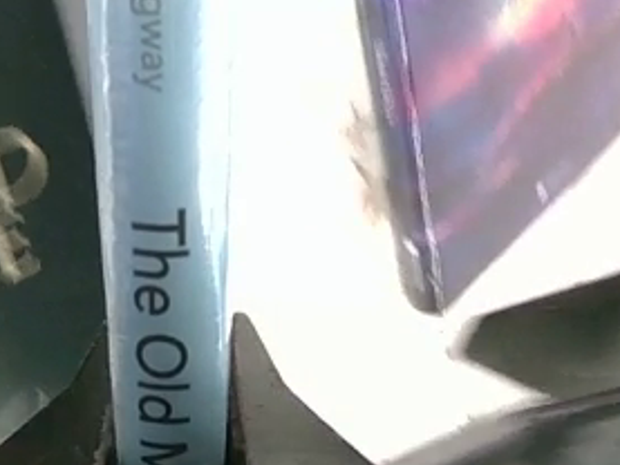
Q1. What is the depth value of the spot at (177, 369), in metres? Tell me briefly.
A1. Relative to the camera, the spot at (177, 369) sits at a depth of 0.084 metres.

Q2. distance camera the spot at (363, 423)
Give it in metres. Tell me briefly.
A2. Along the camera's viewing axis, the spot at (363, 423) is 0.356 metres out.

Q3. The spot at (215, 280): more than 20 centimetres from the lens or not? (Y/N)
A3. N.

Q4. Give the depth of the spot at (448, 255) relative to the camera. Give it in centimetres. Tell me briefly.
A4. From the viewpoint of this photo, the spot at (448, 255) is 33.1 centimetres away.

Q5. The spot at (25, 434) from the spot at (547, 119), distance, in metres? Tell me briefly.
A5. The estimated distance from the spot at (547, 119) to the spot at (25, 434) is 0.292 metres.

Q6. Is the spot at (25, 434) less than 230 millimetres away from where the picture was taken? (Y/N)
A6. Y.

